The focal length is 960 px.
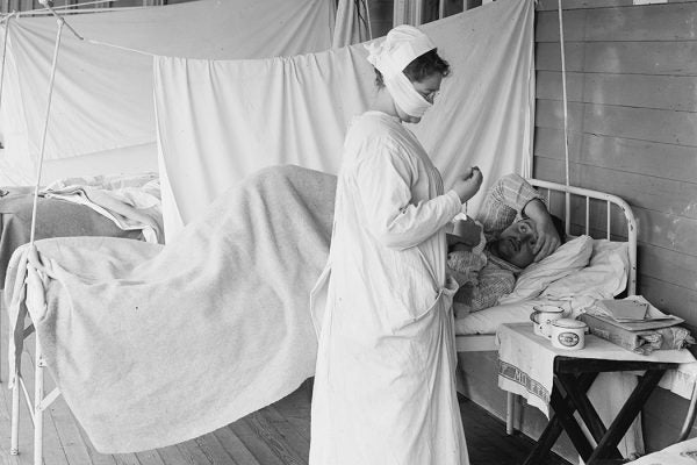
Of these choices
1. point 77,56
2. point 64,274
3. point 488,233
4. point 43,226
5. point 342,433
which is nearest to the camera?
point 342,433

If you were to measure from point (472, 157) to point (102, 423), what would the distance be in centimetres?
198

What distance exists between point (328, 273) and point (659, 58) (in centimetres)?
143

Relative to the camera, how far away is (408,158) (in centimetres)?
262

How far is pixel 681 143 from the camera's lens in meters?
3.27

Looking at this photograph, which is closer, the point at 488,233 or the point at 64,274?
the point at 64,274

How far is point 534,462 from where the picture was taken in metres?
3.33

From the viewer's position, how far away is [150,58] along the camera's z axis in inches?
248

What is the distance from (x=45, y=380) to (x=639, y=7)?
3187mm

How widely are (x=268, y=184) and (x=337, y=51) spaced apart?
84cm

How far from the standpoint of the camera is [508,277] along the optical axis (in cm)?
352

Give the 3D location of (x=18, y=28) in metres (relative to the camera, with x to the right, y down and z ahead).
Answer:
(-1.89, -1.16, 5.50)

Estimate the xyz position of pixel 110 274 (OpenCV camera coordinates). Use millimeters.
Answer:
(-846, 151, 3432)

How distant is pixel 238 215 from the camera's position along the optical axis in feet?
11.4

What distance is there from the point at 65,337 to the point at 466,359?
80.1 inches

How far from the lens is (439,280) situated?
273 centimetres

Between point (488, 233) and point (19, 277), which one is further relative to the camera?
point (488, 233)

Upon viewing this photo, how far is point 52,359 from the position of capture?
3049mm

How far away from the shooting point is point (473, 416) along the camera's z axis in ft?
13.7

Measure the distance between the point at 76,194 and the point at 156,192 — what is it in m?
0.44

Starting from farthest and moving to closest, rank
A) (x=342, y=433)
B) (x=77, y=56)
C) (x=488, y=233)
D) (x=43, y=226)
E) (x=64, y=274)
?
(x=77, y=56) → (x=43, y=226) → (x=488, y=233) → (x=64, y=274) → (x=342, y=433)

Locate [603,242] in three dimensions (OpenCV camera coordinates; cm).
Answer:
(95, 4, 358)
